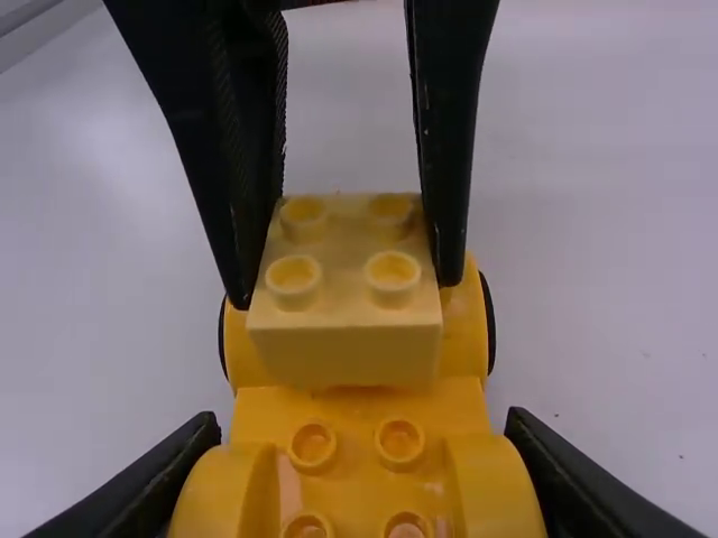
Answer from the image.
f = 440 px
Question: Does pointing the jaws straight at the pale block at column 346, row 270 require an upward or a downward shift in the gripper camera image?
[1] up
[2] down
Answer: 1

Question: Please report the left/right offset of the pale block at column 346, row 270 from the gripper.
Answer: 0.003 m left

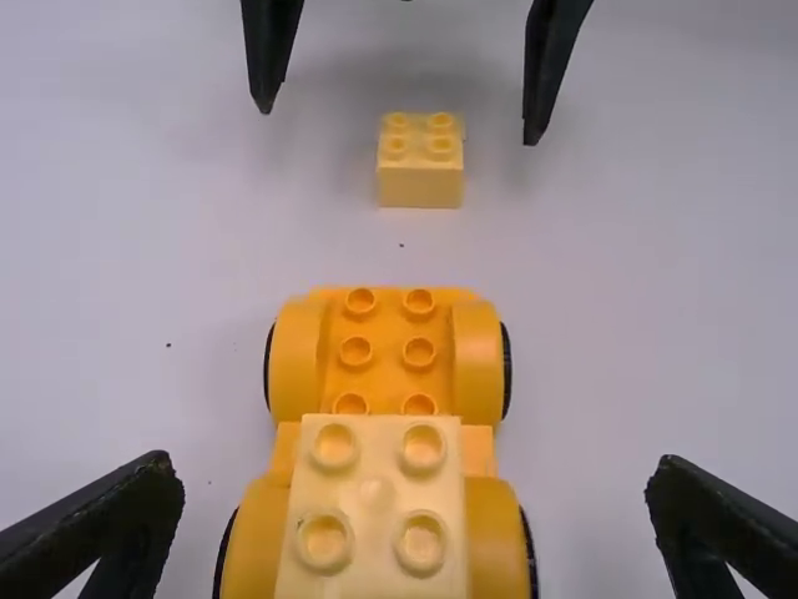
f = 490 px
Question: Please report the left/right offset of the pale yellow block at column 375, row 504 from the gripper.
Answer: 0.006 m left

